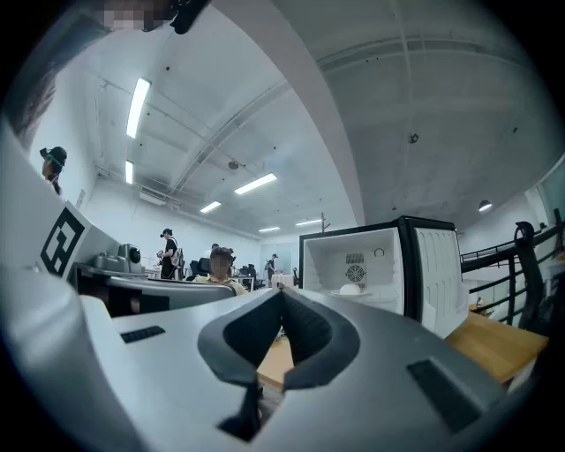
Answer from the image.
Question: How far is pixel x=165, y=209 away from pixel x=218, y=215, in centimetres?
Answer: 212.4cm

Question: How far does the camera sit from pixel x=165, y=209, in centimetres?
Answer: 395.3cm

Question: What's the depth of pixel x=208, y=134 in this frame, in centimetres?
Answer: 206.1cm

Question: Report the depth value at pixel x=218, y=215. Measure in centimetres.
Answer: 541.5cm

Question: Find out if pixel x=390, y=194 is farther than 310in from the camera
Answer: no

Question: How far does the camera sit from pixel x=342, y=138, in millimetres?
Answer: 999mm

